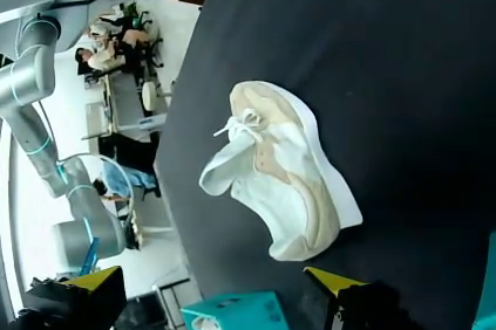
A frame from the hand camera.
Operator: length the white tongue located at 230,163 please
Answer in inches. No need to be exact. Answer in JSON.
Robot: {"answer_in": 3}
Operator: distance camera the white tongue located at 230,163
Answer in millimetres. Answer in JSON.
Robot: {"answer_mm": 278}
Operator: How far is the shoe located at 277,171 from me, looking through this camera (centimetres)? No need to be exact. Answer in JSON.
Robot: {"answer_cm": 27}
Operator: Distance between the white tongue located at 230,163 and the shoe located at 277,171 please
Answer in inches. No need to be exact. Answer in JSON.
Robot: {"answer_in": 2}
